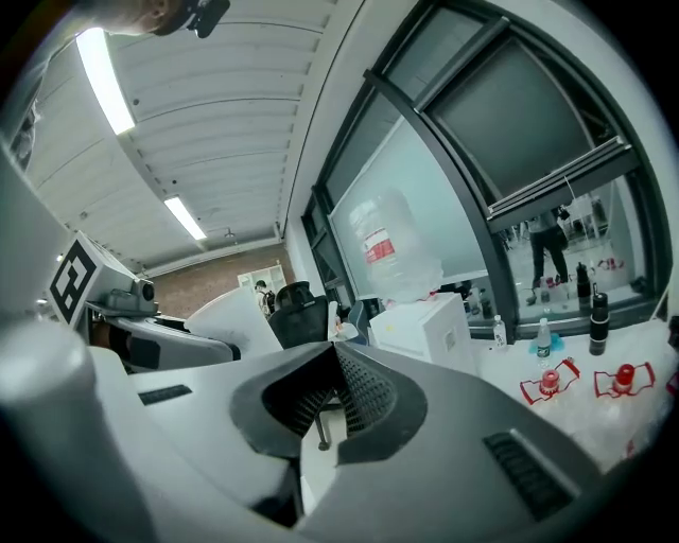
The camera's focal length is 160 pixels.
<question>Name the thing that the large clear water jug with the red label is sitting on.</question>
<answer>A white water dispenser</answer>
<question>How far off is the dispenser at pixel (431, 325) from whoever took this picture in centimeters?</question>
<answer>Relative to the camera, the dispenser at pixel (431, 325) sits at a depth of 44 cm.</answer>
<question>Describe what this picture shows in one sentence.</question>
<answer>A fisheye view over a grey and black gripper shows a room with a white ceiling, bright strip lights, dark-framed windows and a water dispenser, with bottles and red-capped jugs on the right.</answer>
